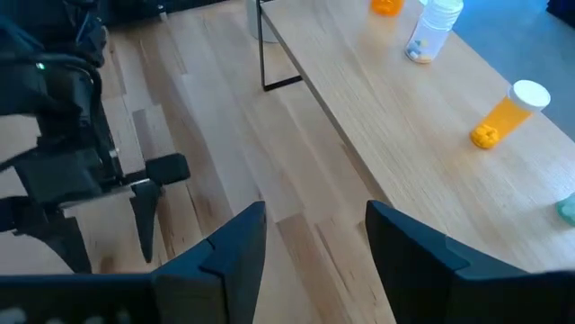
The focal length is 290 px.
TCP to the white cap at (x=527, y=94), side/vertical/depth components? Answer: 16.3 centimetres right, then 2.9 centimetres up, then 12.2 centimetres forward.
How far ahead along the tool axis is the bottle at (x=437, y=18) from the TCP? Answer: Approx. 21.4 centimetres.
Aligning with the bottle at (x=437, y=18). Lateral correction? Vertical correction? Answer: 13.0 centimetres right, then 8.8 centimetres up.
